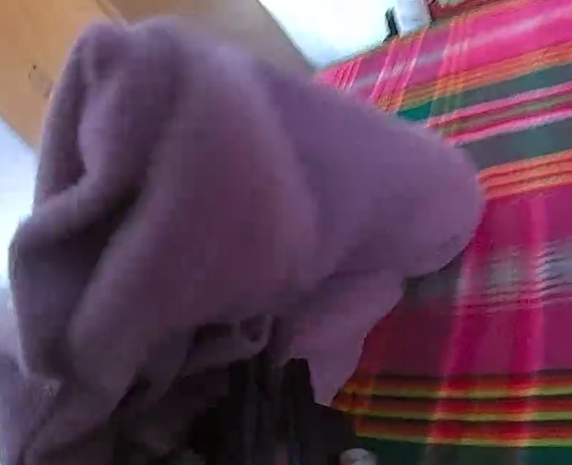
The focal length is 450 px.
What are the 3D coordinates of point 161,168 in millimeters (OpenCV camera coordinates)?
(-24, -12, 82)

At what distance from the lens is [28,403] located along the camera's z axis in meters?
0.081

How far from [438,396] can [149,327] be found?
5.20 inches

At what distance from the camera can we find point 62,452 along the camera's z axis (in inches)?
3.32

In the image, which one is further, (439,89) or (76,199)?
(439,89)

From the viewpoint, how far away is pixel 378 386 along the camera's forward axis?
0.190m

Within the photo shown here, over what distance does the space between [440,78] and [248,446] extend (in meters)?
0.353

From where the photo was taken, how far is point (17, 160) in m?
1.476

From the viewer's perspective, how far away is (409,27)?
3.679 ft

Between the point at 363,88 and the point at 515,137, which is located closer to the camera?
the point at 515,137

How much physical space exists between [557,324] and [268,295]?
4.98 inches

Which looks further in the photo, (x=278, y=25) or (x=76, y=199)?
(x=278, y=25)

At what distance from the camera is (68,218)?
0.079 metres

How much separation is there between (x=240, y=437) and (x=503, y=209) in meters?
0.187

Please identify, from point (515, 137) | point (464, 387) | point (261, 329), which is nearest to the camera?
point (261, 329)

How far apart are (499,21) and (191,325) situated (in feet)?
1.390

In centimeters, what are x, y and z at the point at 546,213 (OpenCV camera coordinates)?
(12.9, -1.1, 19.5)

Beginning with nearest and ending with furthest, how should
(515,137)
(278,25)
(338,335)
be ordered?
1. (338,335)
2. (515,137)
3. (278,25)

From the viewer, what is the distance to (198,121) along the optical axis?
0.084m

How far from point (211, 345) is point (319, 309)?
4.1 cm

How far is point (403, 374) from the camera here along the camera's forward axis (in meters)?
0.186

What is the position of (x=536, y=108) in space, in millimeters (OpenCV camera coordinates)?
(163, -82, 251)

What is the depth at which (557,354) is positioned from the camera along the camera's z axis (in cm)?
14.6
